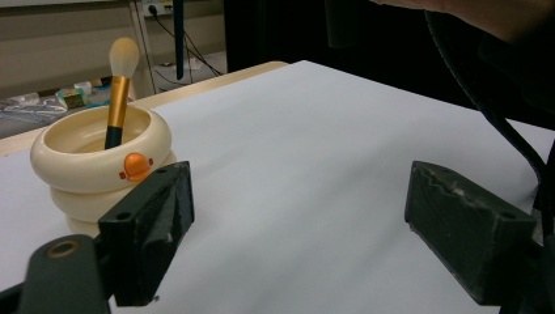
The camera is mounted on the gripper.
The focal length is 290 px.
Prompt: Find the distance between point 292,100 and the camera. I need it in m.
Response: 0.521

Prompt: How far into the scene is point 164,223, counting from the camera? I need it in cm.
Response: 7.5

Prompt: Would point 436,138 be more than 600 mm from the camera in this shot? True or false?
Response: false

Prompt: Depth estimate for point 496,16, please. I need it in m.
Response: 0.199

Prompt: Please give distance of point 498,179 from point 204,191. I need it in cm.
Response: 35.1

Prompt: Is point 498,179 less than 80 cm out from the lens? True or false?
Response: true

